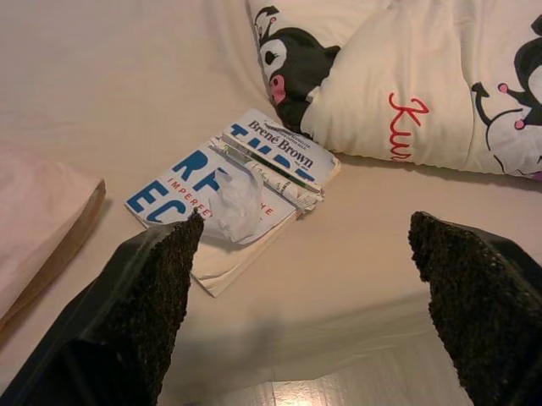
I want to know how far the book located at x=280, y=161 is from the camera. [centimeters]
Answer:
40.1 cm.
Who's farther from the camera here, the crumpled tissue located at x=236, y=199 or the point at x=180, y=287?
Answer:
The crumpled tissue located at x=236, y=199.
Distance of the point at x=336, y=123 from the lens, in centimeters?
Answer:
37.6 cm.
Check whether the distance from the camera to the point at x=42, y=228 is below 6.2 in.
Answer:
No.
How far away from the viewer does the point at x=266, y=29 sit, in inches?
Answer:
19.0 in.
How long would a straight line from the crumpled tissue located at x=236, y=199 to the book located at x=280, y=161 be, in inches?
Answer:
2.9 in.
